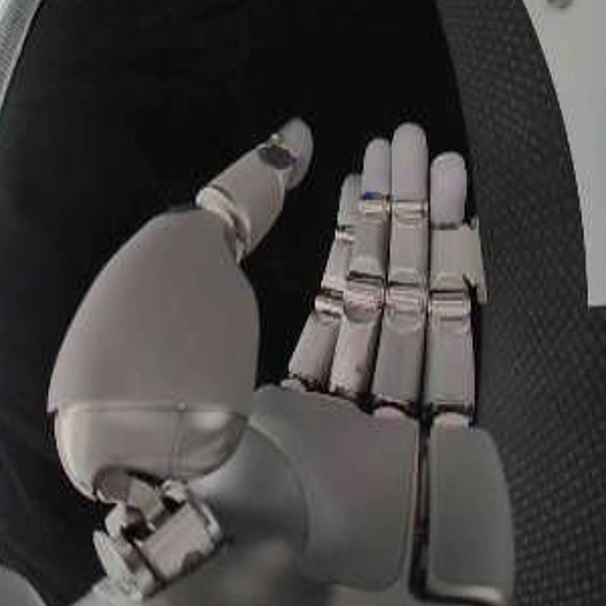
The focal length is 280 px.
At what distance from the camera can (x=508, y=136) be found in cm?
19.2

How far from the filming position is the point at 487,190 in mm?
235

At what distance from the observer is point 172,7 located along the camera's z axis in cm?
62.6

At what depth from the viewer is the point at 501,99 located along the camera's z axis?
7.44 inches

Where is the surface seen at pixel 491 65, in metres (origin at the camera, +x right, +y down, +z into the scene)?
(0.191, -0.170, 0.191)

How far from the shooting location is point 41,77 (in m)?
0.667

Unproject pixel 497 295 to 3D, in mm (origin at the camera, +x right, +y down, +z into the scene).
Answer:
(187, 3, 233)

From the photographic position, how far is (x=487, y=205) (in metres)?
0.238

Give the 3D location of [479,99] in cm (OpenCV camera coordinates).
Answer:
(19.1, -15.7, 22.3)

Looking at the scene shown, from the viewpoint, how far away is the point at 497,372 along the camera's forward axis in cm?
23.3

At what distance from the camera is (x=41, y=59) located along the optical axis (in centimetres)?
66.8

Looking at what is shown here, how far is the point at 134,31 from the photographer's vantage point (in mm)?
636
